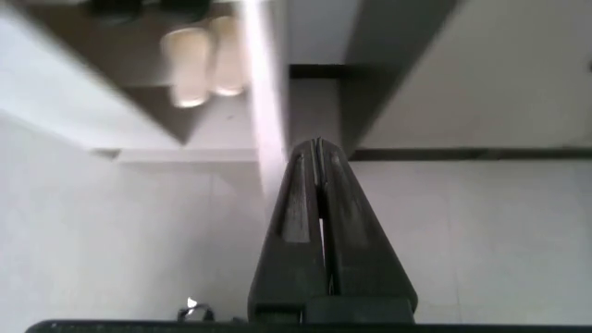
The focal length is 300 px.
Pixel <554, 254> lies at roughly 93.3 cm from the camera.
The distance between the camera and pixel <151, 215> comes out to 93.7 cm.
Pixel <480, 312> appears at a camera distance of 90.8 cm.
Seen from the camera, pixel <308, 120> lies at a depth of 106.3 cm.
Pixel <489, 186> and pixel <554, 254> are 28.4 cm apart.
